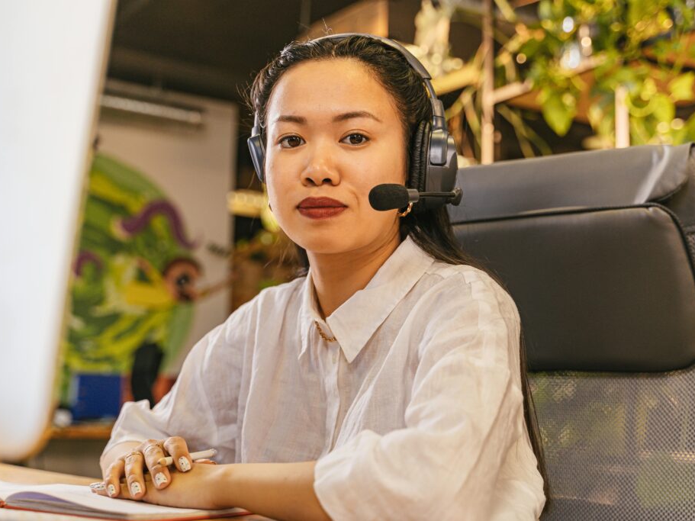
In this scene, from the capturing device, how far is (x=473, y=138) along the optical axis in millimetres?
2746

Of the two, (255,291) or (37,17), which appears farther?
(255,291)

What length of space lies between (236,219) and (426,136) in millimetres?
5319

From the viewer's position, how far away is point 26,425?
115 cm

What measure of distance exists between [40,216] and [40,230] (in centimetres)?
2

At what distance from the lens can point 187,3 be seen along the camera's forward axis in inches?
178

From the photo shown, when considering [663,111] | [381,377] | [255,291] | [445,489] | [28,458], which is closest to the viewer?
[445,489]

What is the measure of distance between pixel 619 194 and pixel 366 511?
1.93ft

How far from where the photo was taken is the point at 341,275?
101 centimetres

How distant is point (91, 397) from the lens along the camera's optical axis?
5.18 m

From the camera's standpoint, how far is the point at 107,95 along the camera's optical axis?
5348 mm

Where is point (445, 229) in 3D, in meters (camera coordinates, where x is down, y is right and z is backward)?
(-0.04, 0.13, -1.03)

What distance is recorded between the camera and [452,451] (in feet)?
2.13

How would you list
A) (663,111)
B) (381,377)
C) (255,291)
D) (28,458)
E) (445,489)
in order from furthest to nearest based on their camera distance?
(255,291), (663,111), (28,458), (381,377), (445,489)

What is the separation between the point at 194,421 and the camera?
110cm

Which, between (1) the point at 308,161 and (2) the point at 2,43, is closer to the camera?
(1) the point at 308,161

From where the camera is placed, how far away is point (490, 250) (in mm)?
1079

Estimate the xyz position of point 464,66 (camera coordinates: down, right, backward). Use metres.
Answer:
(-0.71, 0.43, -2.78)

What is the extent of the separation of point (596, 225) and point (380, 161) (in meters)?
0.30

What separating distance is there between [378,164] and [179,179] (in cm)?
499

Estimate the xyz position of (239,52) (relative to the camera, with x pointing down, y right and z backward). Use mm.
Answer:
(-1425, -736, -5196)

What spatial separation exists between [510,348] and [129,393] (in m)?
4.91

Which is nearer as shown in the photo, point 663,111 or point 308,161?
point 308,161
